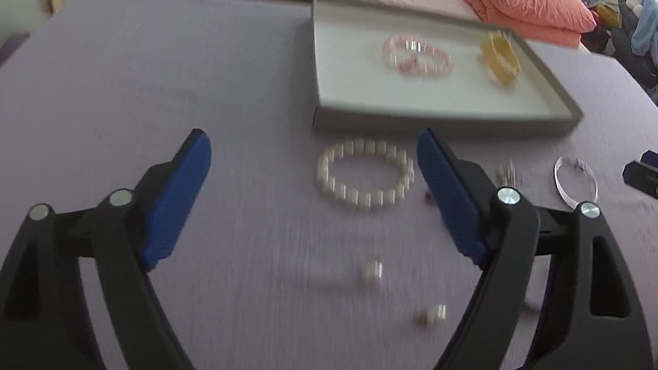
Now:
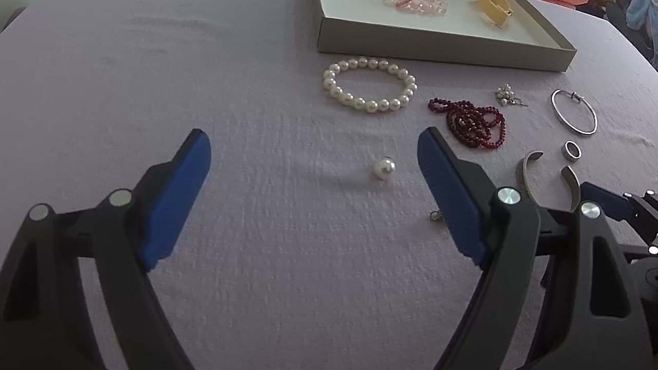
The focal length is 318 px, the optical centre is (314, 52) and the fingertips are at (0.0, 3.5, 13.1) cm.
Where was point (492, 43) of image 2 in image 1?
[498, 121]
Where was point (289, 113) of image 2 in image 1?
[279, 208]
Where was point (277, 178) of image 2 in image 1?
[264, 280]
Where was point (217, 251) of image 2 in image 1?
[206, 349]
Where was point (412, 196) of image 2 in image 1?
[398, 297]
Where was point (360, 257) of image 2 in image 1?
[343, 359]
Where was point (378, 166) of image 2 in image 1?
[366, 272]
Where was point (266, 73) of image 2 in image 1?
[257, 159]
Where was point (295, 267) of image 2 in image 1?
[280, 367]
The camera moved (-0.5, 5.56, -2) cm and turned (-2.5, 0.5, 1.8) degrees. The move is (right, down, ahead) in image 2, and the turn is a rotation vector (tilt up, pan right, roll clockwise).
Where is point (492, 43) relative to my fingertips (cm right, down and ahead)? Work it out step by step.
In image 1: (498, 121)
Lens distortion: too large to triangulate
Depth by eye ≈ 27.7 cm
Right of the camera ≈ 17.5 cm
Down from the camera ≈ -0.9 cm
From the fingertips = (right, down, depth) − fingertips = (17.5, -0.9, 27.7) − (0.0, 3.5, 13.1) = (17.5, -4.4, 14.6) cm
Would the fingertips close on that exact spot? no
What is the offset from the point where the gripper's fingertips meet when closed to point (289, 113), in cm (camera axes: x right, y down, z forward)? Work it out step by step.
In image 1: (279, 208)
Lens distortion: too large to triangulate
Depth by eye ≈ 21.8 cm
Right of the camera = (x − centre x) × depth / focal length = (289 − 314) × 21.8 / 318 = -1.7 cm
Down from the camera = (y − centre y) × depth / focal length = (113 − 52) × 21.8 / 318 = 4.2 cm
From the fingertips = (right, down, depth) − fingertips = (-1.7, 4.2, 21.8) − (0.0, 3.5, 13.1) = (-1.7, 0.7, 8.7) cm
Would the fingertips close on that exact spot? no
